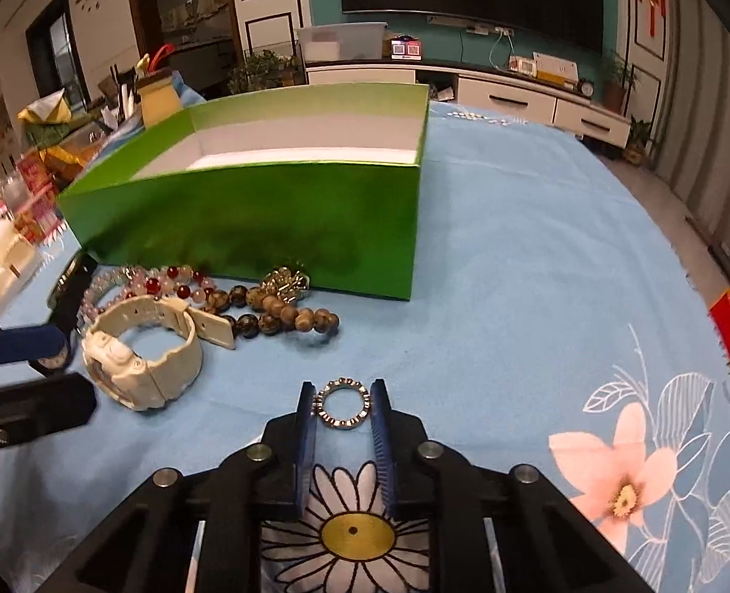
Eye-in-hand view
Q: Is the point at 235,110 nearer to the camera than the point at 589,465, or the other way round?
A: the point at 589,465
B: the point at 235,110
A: A
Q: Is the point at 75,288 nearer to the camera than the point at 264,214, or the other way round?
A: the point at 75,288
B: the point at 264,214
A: B
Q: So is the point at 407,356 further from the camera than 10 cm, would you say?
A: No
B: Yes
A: B
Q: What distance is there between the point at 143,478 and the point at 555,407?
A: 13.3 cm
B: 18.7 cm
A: B
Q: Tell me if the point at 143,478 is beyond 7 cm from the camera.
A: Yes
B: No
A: A
